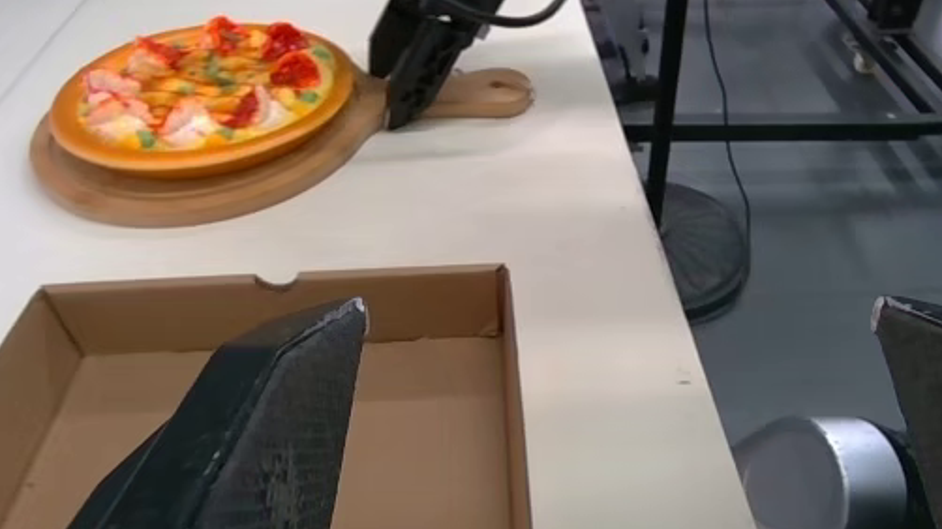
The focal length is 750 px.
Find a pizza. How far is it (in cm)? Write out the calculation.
Location: (220, 83)
Opposite edges: (78, 121), (335, 52)
Apparent span = √((335 - 78)² + (121 - 52)²) = 266 px
Actual span ≈ 14.4 cm
Distance = focal length · actual span / apparent span = 750 · 14.4 / 266 = 40.6 cm
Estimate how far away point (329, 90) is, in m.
0.429
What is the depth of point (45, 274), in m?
0.354
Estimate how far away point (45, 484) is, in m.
0.268
